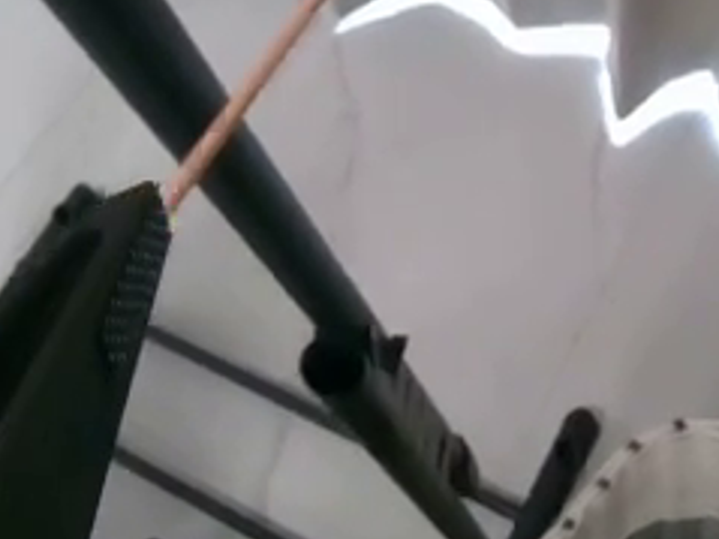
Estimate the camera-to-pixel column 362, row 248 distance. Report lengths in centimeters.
122.1 cm
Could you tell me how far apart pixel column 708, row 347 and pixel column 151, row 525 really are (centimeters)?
66.5 cm
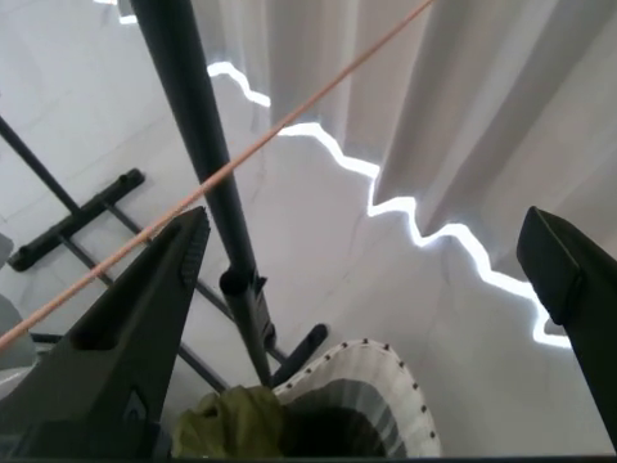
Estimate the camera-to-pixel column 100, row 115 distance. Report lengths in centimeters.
137.8 cm
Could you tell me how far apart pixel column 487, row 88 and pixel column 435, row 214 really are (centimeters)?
38.1 cm
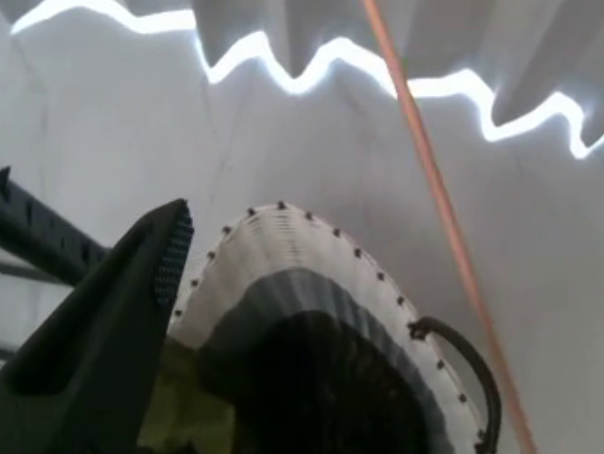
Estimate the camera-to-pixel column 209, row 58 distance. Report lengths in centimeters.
116.8 cm
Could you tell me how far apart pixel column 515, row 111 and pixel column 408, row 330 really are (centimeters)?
71.1 cm
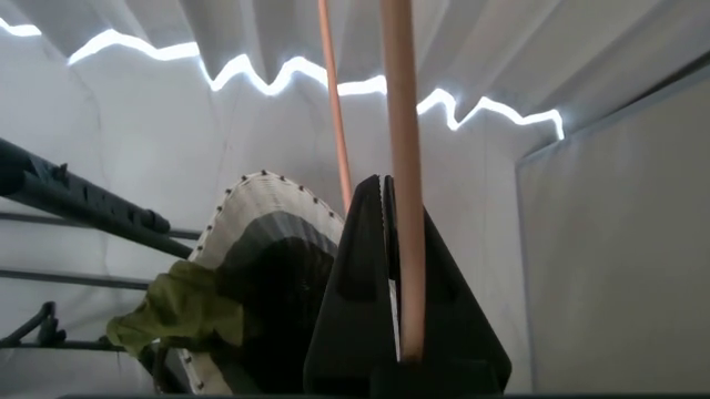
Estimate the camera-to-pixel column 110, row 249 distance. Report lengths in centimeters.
93.9 cm
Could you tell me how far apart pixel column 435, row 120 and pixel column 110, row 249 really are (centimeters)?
102.9 cm
